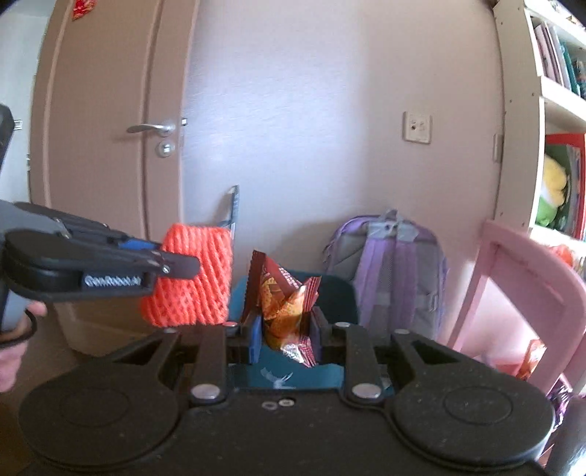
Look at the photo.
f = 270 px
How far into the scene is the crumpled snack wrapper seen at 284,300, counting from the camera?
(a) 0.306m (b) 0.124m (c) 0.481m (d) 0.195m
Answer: (b)
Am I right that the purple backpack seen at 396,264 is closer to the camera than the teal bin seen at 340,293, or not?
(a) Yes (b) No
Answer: (b)
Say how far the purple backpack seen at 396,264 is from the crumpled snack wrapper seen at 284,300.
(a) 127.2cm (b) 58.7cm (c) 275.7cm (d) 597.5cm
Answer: (b)
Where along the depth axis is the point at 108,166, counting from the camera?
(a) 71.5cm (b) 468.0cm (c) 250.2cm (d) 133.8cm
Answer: (a)
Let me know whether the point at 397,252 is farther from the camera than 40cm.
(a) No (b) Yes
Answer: (b)
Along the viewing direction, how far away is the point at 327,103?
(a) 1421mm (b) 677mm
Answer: (b)
